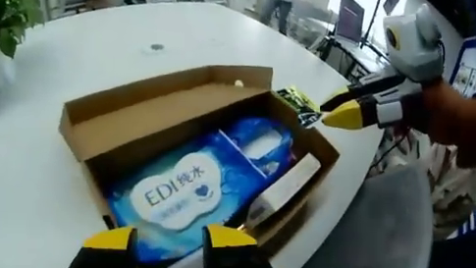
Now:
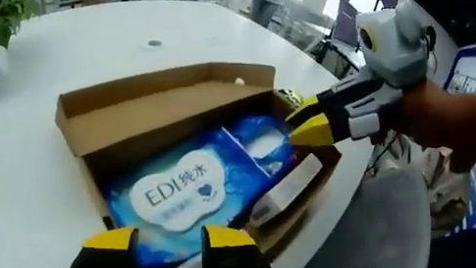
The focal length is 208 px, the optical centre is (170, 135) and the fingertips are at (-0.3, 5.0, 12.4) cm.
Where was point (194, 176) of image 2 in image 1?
[192, 177]
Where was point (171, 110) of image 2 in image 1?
[171, 114]
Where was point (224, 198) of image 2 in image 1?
[220, 198]
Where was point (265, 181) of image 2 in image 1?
[261, 181]
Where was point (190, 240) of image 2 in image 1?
[188, 238]
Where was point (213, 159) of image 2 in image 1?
[210, 161]
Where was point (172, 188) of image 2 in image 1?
[170, 189]
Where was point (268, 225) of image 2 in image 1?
[265, 224]
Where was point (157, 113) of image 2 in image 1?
[156, 118]
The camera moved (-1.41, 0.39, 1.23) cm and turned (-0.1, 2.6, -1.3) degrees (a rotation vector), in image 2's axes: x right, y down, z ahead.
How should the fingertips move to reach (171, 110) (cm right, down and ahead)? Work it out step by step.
Same point in image 1: (171, 114)
Lens distortion: small
With the camera's turn undone = (171, 114) rotated by (0.1, -2.6, 1.3) degrees = (162, 114)
Parallax in x = 162 - 171 = -9 px, too small to triangulate
Depth by eye ~ 25.7 cm
Right of the camera = (x - centre x) * depth / focal length = (171 - 170) * 25.7 / 208 = 0.1 cm
Down from the camera = (y - centre y) * depth / focal length = (110 - 135) * 25.7 / 208 = -3.1 cm
Offset = (right, down, depth) - fingertips = (0.1, -3.1, 25.7) - (-0.3, 5.0, 12.4) = (0.4, -8.1, 13.3) cm
Between the fingers? no
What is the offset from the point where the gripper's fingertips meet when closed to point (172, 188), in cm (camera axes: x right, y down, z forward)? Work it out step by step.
Same point in image 1: (170, 189)
Lens distortion: small
With the camera's turn undone = (170, 189) rotated by (0.1, -2.6, 1.3) degrees = (159, 189)
Parallax in x = 159 - 172 = -13 px
Pixels from centre = 159 - 170 = -11 px
Depth = (focal length * move right - pixels from centre * move ahead) / parallax = (208 * (-1.41) - (-11) * 1.23) / (-13) = (-293.28 - (-13.53)) / (-13) = -279.75 / (-13) = 21.5 cm
Right of the camera = (x - centre x) * depth / focal length = (172 - 170) * 21.5 / 208 = 0.2 cm
Down from the camera = (y - centre y) * depth / focal length = (188 - 135) * 21.5 / 208 = 5.5 cm
Offset = (right, down, depth) - fingertips = (0.2, 5.5, 21.5) - (-0.3, 5.0, 12.4) = (0.5, 0.5, 9.1) cm
Between the fingers? no
